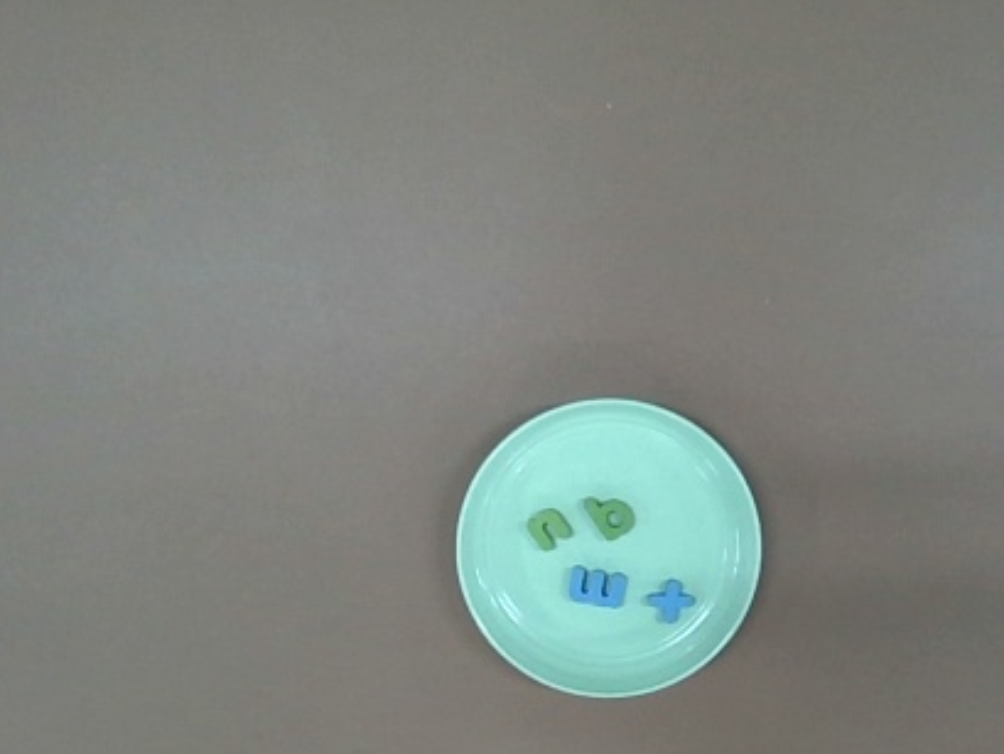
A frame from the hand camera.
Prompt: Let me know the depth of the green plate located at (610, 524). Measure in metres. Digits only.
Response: 0.641

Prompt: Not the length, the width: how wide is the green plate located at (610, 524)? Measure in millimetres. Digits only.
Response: 199

